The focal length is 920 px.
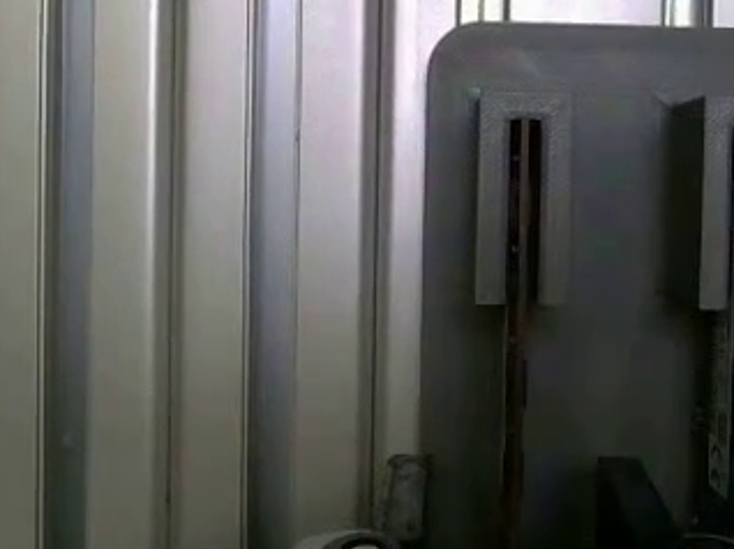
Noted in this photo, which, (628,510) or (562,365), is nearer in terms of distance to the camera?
(628,510)

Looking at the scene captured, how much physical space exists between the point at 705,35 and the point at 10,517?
16.1 centimetres

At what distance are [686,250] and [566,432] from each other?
0.04 metres

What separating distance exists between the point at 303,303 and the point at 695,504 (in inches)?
3.23

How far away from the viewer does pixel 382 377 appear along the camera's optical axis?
0.18 meters

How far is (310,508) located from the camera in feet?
0.59

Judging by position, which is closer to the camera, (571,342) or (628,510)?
(628,510)

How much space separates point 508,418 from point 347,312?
0.119 ft

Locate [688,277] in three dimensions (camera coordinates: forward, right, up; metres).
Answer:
(0.161, 0.058, -0.001)

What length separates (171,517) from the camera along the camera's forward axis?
0.18 m

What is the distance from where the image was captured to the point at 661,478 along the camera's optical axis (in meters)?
0.17

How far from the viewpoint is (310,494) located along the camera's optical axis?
0.18 meters

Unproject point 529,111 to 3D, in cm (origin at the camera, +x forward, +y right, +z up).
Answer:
(14.4, 2.6, 2.6)

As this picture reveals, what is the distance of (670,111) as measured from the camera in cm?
16.0

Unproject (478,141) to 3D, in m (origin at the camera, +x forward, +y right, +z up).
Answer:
(0.153, 0.019, 0.022)

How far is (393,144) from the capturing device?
172mm

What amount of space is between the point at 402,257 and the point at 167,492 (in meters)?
0.06

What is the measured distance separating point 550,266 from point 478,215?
1.5 cm

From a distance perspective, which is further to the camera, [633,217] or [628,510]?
[633,217]

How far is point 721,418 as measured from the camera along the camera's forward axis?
15.4 cm

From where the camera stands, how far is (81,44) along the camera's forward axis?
177 mm
